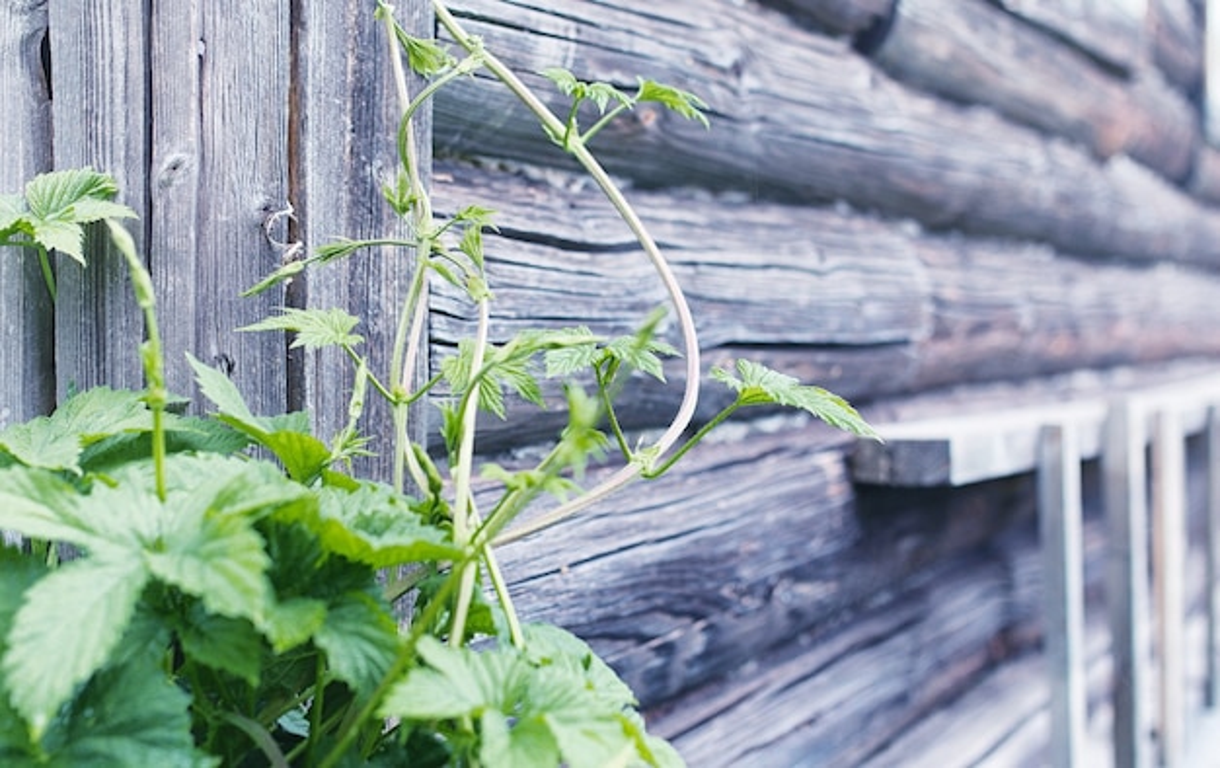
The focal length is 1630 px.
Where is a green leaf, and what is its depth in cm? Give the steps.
Pixel: (377, 527)
Endpoints: (281, 515), (460, 552)
Span in the image = √((460 - 281)² + (552 - 515)²) = 183 px
Physical span ≈ 10.0 cm
Depth = focal length × physical span / span in the image = 1630 × 10.0 / 183 = 89.1 cm
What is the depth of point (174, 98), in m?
1.049
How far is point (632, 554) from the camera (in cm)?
132.1
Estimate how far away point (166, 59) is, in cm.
104.8
